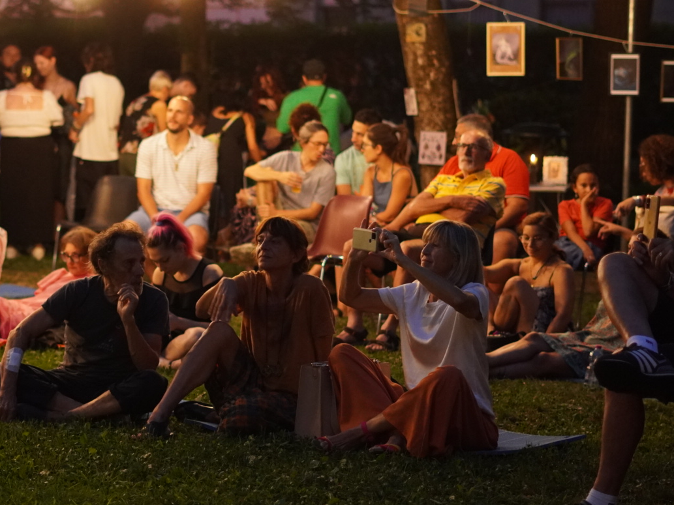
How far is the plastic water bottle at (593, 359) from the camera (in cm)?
681.4
